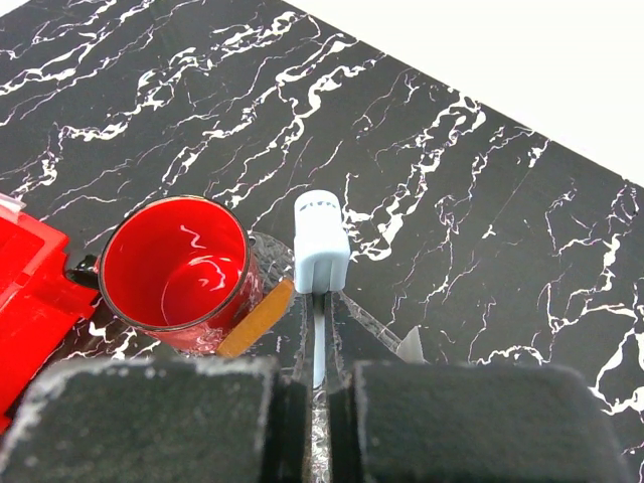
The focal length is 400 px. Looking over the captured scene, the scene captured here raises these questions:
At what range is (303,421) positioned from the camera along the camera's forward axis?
51 millimetres

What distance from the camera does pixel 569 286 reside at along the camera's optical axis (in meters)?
0.32

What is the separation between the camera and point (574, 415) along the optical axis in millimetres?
31

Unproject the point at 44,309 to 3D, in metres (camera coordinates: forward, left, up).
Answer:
(0.261, 0.188, -0.043)

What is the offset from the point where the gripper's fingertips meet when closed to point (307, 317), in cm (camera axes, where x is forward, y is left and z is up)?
(-3.9, 0.3, -0.1)

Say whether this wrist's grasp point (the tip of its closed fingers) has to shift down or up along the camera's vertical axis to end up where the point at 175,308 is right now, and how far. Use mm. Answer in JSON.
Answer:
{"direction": "down", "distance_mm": 28}

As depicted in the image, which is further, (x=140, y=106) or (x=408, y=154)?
(x=140, y=106)

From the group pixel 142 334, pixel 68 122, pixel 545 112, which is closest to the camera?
pixel 142 334

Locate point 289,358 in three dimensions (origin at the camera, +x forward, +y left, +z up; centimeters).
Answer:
(8.1, 0.8, -2.3)

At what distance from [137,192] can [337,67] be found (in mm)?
245

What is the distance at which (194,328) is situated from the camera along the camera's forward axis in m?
0.22

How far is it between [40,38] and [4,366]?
1.279 ft

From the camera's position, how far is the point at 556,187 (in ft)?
1.18

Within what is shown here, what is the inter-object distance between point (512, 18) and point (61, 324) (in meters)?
0.43

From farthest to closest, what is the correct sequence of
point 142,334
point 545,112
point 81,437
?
point 545,112, point 142,334, point 81,437

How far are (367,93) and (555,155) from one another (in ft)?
0.64

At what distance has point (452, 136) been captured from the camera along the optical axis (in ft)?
1.27

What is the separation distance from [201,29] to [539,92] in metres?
0.37

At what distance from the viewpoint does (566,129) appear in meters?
0.37

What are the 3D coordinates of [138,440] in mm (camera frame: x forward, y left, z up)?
(30, 15, -15)

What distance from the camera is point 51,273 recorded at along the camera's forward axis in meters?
0.25

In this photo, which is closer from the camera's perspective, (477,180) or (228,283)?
(228,283)

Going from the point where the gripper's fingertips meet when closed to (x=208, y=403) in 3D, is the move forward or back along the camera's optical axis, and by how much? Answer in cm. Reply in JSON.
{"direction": "back", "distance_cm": 11.7}

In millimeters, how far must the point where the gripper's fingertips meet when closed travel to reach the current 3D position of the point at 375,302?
171

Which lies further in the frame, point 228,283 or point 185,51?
point 185,51

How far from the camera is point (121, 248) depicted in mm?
243

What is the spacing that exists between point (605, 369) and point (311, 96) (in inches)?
13.97
